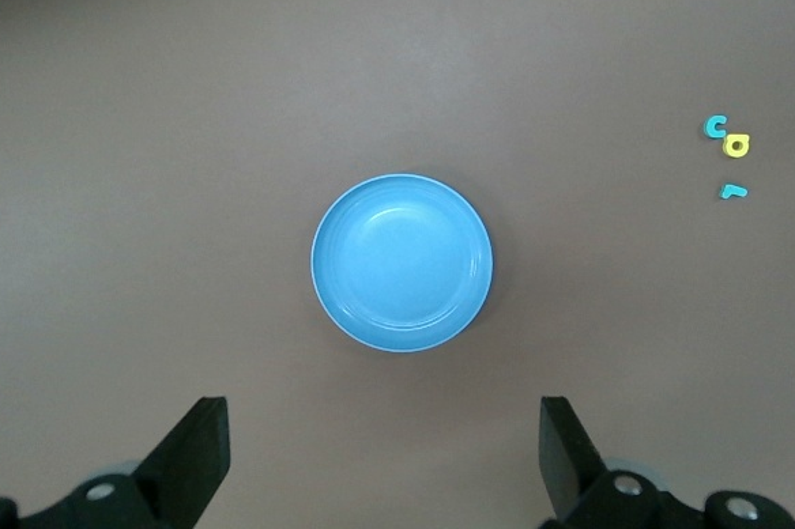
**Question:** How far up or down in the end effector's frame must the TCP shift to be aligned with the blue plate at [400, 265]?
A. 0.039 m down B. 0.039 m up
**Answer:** A. 0.039 m down

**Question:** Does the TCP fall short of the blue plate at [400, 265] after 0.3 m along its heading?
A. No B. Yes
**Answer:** B. Yes

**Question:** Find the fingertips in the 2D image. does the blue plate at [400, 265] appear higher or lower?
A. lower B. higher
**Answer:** B. higher

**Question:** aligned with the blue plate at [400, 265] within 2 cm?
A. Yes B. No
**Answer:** B. No

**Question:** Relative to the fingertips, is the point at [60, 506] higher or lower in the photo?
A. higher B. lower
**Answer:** B. lower

